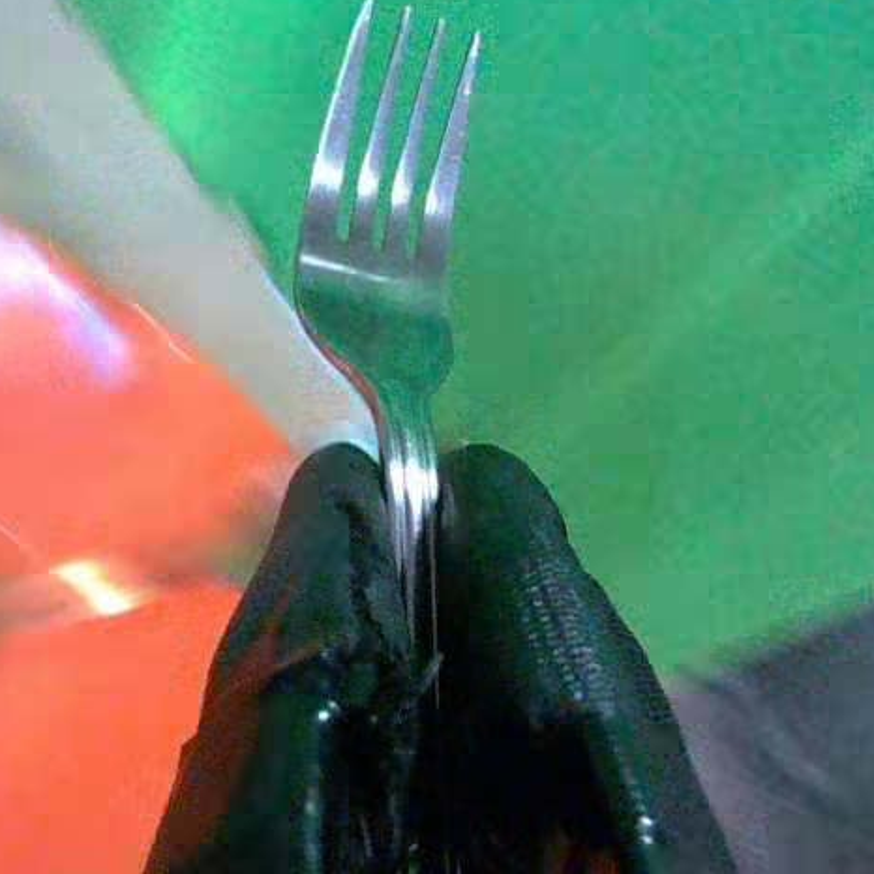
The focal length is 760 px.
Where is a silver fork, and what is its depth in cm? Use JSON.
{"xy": [372, 302], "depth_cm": 11.4}
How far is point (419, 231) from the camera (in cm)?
12.0
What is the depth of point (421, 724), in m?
0.067
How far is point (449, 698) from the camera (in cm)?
6.8
